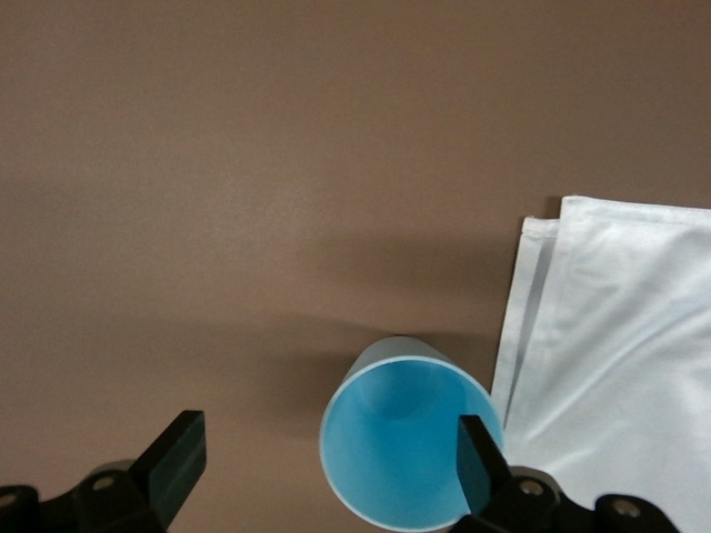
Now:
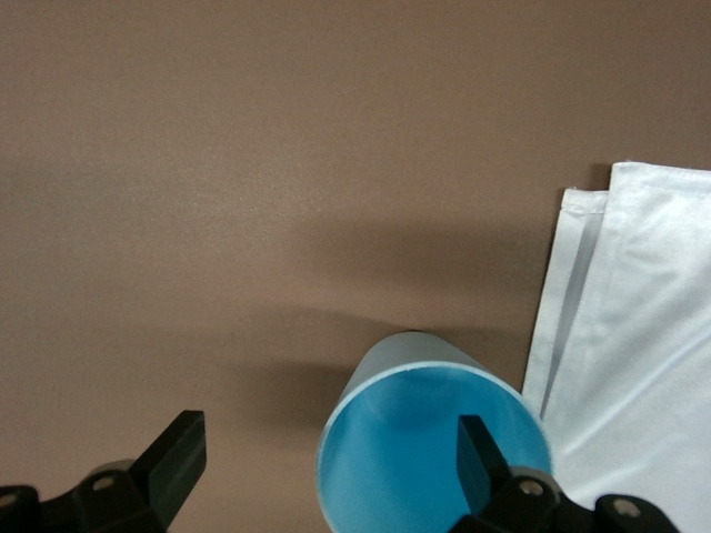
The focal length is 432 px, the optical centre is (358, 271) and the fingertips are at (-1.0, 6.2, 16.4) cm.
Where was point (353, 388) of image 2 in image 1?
[348, 378]
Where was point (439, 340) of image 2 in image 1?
[422, 343]
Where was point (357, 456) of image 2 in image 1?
[353, 439]
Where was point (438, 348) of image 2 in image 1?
[421, 349]
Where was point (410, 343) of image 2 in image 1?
[397, 345]
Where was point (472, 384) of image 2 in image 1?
[451, 377]
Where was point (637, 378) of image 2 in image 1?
[586, 374]
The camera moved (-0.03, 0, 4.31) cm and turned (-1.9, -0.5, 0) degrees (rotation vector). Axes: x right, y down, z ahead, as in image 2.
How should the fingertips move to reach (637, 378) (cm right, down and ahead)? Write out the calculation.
Match in image 1: (586, 374)
Lens distortion: small
Without the rotation = (586, 374) rotated by (1.9, 0.5, 0) degrees = (589, 359)
Shift in x = 589 - 637 = -48 px
Pixels from centre = 589 - 358 = 231 px
Depth = (focal length * move right - pixels from centre * move ahead) / shift = (432 * (-0.03) - 231 * 4.31) / (-48) = (-12.96 - 995.61) / (-48) = -1008.57 / (-48) = 21.0 cm
Right of the camera: about 13.7 cm
Down from the camera: about 5.3 cm
Offset = (right, down, depth) - fingertips = (13.7, 5.3, 21.0) - (-1.0, 6.2, 16.4) = (14.7, -0.9, 4.6) cm
Between the fingers? no
